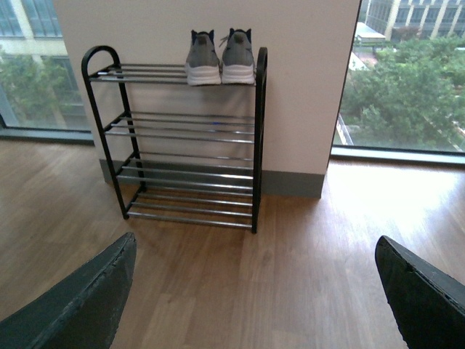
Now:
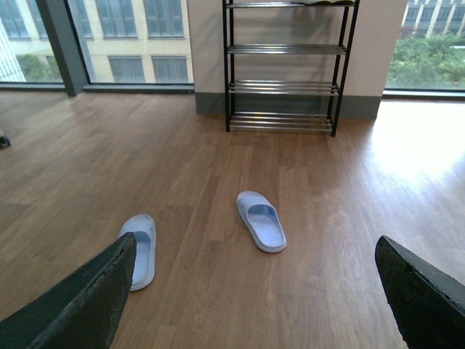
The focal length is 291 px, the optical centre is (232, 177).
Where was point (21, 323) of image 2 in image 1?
on the gripper
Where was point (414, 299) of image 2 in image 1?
on the gripper
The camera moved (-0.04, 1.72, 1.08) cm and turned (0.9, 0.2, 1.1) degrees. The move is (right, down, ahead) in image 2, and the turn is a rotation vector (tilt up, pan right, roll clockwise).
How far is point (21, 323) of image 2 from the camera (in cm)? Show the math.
In image 1: it moves with the camera, so can't triangulate
Estimated depth: about 6.0 cm
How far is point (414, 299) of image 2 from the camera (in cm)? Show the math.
In image 1: it moves with the camera, so can't triangulate
Estimated depth: about 8.0 cm
